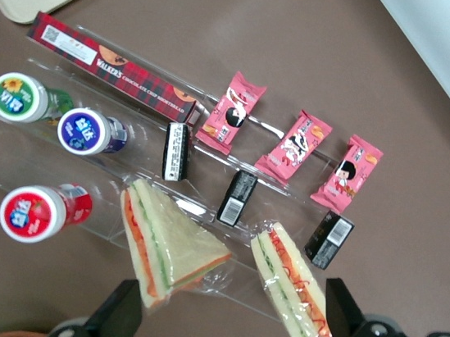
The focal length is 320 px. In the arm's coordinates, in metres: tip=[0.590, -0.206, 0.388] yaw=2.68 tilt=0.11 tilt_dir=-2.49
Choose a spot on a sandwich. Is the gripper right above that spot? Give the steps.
Sandwich: at (173, 251)
Spot straight below the gripper: (240, 209)
Offset right in the picture ≈ -0.066 m
Offset up in the picture ≈ -0.026 m
Picture right, in the arm's axes = (cos(yaw), sin(yaw)) = (cos(2.68), sin(2.68)) = (-0.895, 0.445)
Picture up, in the arm's axes = (-sin(yaw), cos(yaw)) = (-0.445, -0.895)
Move = offset right × picture right + offset up × picture up = -0.066 × (-0.895, 0.445) + (-0.026) × (-0.445, -0.895) = (0.071, -0.006) m
Target = tip + move = (0.590, -0.206) + (0.071, -0.006) = (0.661, -0.212) m
Length of the move = √(0.071² + (-0.006)²) = 0.071 m
Lined up (within 0.02 m)? 0.071 ≥ 0.02, so no
